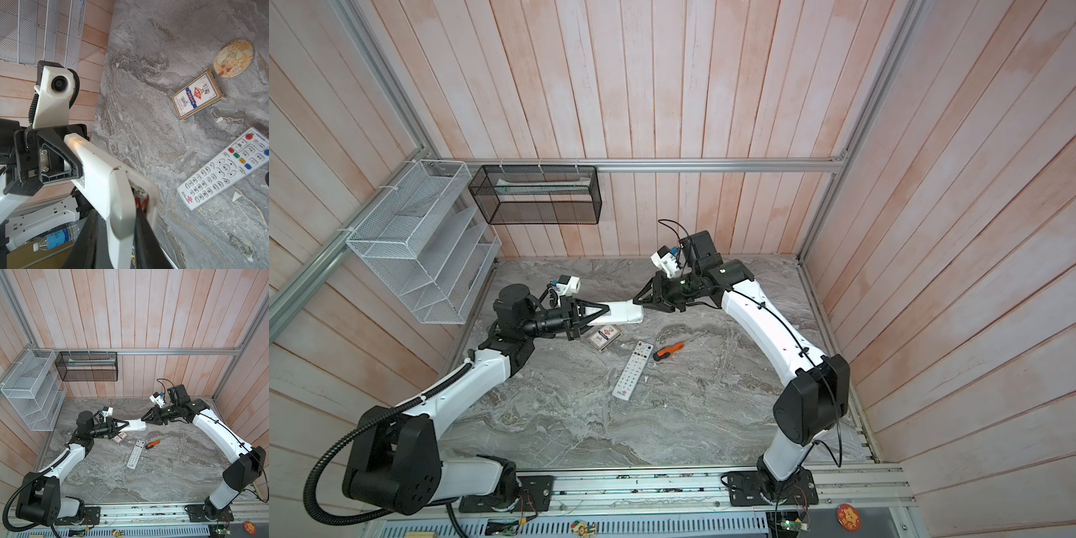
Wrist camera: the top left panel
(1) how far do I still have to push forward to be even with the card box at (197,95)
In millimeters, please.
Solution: 238 mm
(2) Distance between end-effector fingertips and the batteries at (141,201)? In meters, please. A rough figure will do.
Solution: 0.02 m
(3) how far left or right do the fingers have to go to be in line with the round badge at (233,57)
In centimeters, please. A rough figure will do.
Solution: 21 cm to the right
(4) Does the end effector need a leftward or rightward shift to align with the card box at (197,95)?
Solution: right
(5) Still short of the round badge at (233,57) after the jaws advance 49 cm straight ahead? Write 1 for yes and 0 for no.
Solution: 0
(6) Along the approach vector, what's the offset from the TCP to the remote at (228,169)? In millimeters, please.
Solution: 141 mm
